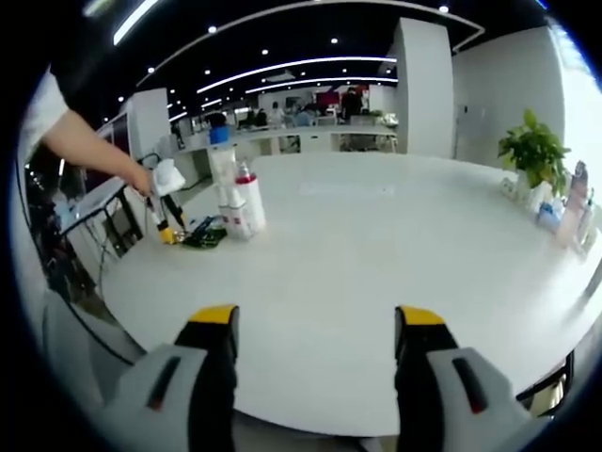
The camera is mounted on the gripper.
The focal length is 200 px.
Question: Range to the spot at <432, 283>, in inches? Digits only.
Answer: 10.1

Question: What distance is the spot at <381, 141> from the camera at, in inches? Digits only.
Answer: 121.0

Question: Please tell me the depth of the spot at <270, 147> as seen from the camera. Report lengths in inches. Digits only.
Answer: 125.2

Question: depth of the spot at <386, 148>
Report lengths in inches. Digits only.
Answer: 122.0

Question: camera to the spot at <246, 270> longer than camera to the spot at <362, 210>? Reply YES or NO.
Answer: NO

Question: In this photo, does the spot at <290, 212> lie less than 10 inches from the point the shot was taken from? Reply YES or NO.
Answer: NO

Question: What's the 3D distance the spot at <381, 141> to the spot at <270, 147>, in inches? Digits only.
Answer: 75.8

